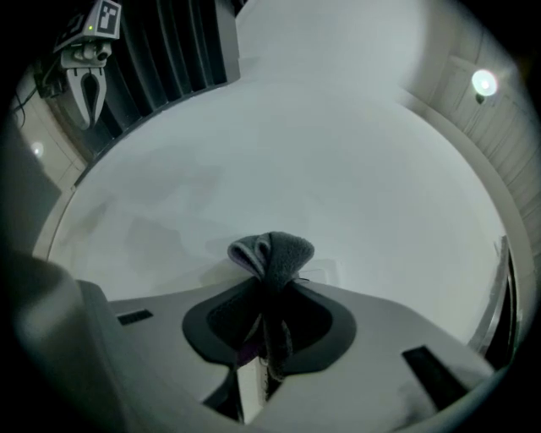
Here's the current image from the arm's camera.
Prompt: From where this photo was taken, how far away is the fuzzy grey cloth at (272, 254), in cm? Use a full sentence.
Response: The fuzzy grey cloth at (272, 254) appears at a camera distance of 9.6 centimeters.

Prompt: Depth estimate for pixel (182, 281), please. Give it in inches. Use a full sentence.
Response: Measured from the camera, pixel (182, 281) is 4.7 inches away.

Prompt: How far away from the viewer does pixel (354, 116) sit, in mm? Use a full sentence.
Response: In camera coordinates, pixel (354, 116) has a depth of 339 millimeters.

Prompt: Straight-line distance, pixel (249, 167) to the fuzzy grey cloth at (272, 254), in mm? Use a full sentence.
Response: Going straight from pixel (249, 167) to the fuzzy grey cloth at (272, 254) covers 165 millimeters.

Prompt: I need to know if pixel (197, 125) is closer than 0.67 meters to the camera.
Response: Yes

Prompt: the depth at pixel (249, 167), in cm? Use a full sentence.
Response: Relative to the camera, pixel (249, 167) sits at a depth of 21.3 centimeters.

